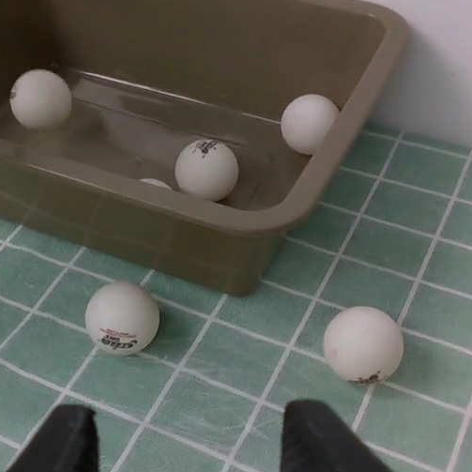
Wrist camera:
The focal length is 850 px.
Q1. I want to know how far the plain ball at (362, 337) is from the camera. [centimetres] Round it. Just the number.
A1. 43

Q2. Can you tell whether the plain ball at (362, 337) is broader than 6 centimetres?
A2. no

